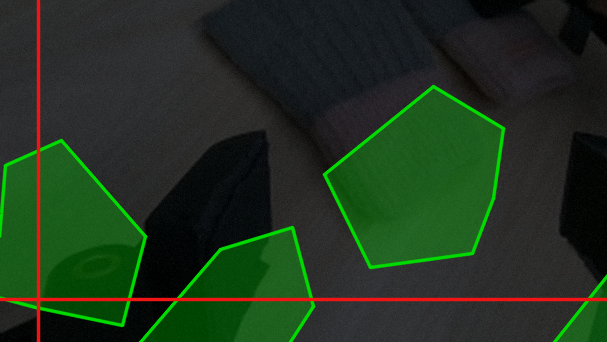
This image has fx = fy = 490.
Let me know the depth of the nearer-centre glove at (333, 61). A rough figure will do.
around 22 centimetres
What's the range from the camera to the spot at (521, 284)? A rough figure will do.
around 23 centimetres
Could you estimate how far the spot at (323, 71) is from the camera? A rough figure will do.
around 21 centimetres
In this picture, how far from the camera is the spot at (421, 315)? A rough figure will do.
around 20 centimetres
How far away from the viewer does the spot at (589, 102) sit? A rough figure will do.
around 30 centimetres
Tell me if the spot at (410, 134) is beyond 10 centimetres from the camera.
yes
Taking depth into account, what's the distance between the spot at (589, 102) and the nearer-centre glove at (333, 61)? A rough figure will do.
around 19 centimetres
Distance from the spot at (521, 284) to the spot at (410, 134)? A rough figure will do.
around 9 centimetres
